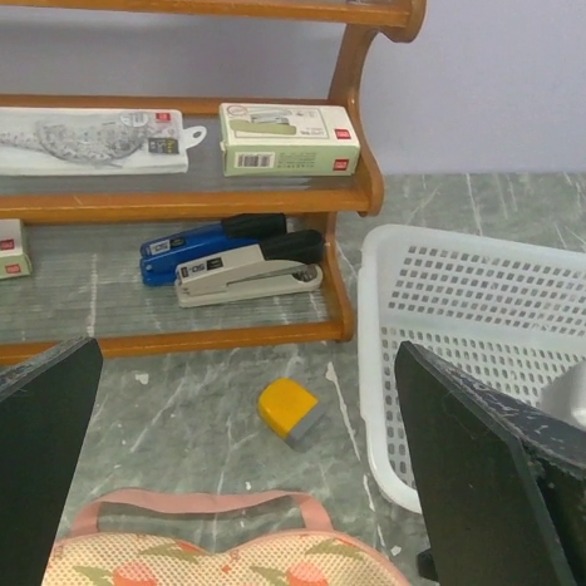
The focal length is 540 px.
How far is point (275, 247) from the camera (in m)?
0.525
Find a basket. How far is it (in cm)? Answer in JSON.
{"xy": [518, 309], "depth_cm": 54.2}
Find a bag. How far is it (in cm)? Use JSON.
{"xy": [294, 557], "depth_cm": 37.9}
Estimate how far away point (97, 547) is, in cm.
37.0
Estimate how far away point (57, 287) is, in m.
0.539
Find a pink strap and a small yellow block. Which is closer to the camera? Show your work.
Pink strap: pixel (165, 503), depth ≈ 42.3 cm
Small yellow block: pixel (290, 407), depth ≈ 47.2 cm
Depths: 42.3 < 47.2
Closer to the camera: pink strap
